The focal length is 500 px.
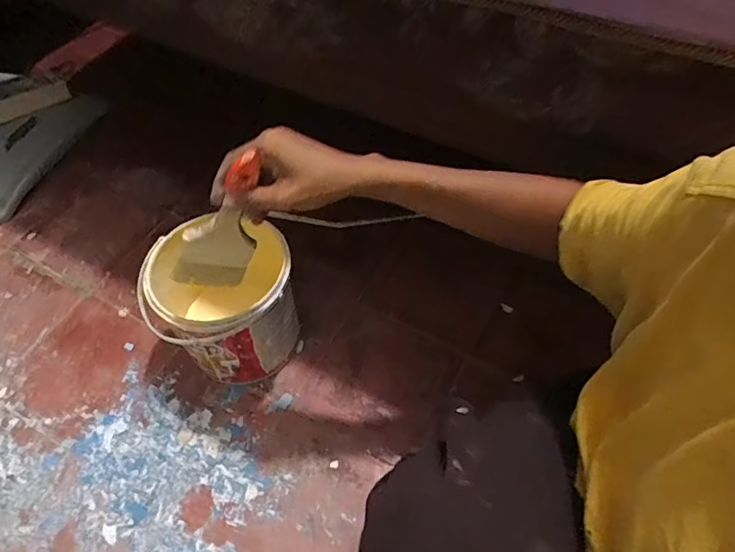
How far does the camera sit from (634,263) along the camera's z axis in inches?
12.38

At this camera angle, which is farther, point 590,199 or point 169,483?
point 169,483

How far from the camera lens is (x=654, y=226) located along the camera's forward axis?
28.4cm

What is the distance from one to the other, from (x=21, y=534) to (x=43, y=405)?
0.548 ft

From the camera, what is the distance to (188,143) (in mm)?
978

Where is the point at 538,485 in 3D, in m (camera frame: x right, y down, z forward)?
(0.116, 0.142, 0.336)

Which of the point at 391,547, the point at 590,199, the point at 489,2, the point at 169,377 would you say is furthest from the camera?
the point at 169,377

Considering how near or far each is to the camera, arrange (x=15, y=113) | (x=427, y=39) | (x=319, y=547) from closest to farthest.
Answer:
(x=427, y=39) → (x=319, y=547) → (x=15, y=113)

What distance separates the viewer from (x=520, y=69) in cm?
47.9

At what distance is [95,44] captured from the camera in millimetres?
1158

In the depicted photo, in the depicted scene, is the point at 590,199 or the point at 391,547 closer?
the point at 391,547

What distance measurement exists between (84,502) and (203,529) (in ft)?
0.521

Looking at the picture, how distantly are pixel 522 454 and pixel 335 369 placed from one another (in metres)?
0.406

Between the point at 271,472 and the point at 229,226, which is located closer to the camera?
the point at 229,226

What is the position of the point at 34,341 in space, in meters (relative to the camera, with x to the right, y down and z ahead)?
(-0.512, 0.100, 0.762)

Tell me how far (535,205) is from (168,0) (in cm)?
50.0

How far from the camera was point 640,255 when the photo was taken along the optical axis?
0.990ft

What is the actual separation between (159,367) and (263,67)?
0.454 meters

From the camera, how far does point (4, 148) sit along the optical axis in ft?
3.117

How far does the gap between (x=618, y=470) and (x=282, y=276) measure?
0.433 metres

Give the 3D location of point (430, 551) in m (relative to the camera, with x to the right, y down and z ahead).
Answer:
(0.037, 0.162, 0.292)

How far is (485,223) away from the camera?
0.453 metres

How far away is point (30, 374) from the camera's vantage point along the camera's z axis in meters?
0.729
